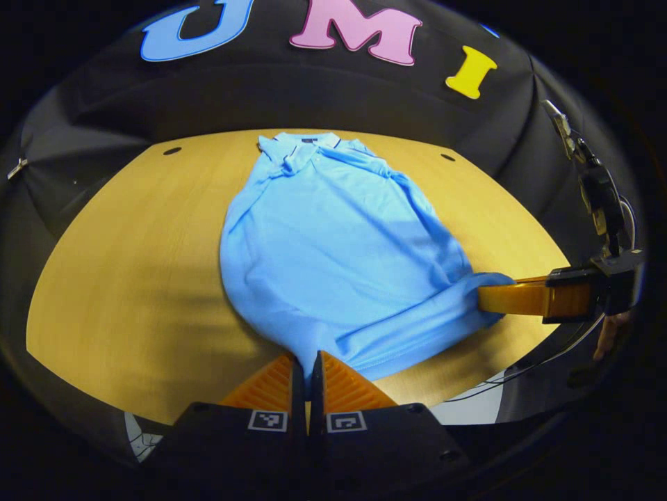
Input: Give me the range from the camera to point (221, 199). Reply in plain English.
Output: Roughly 28.3 cm from the viewpoint.
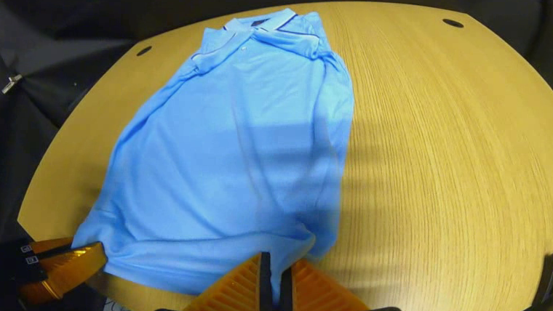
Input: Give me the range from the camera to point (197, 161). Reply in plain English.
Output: Roughly 23.4 cm from the viewpoint.
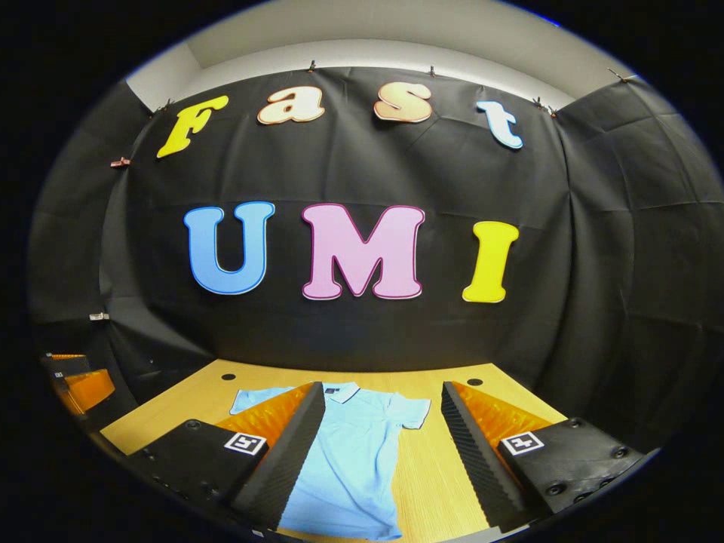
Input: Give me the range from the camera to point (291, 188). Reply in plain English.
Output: Roughly 65.1 cm from the viewpoint.
